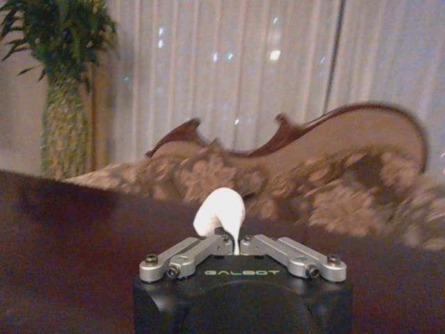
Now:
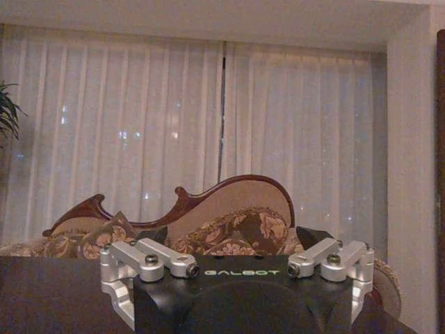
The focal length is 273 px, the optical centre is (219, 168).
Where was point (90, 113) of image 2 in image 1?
[185, 29]
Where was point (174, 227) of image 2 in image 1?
[273, 159]
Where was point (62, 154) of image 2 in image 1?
[160, 75]
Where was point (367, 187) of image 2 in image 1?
out of view
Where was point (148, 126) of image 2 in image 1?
[247, 42]
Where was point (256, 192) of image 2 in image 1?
[380, 125]
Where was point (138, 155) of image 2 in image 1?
[235, 77]
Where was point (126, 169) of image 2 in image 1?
[221, 92]
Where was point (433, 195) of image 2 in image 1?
out of view
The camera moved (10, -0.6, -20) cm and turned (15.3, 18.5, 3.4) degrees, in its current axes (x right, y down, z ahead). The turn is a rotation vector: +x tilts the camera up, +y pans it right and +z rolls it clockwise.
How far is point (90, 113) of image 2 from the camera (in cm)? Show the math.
In image 1: (185, 29)
Lens distortion: small
With the camera's turn undone = (185, 29) rotated by (-15.3, -18.5, -3.4) degrees = (90, 108)
Shift in y = 108 - 113 = -5 px, too small to triangulate
Depth ≈ 252.7 cm
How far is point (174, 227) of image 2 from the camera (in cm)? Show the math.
In image 1: (273, 159)
Lens distortion: small
With the camera's turn undone = (273, 159) rotated by (-15.3, -18.5, -3.4) degrees = (185, 233)
Shift in x = 185 - 174 = 11 px
Pixels from centre = 185 - 219 = -34 px
Depth = (focal length · move right - pixels from centre · move ahead) / shift = (273 · 10 - (-34) · (-20)) / 11 = (2730 - 680) / 11 = 2050 / 11 = 186.4 cm
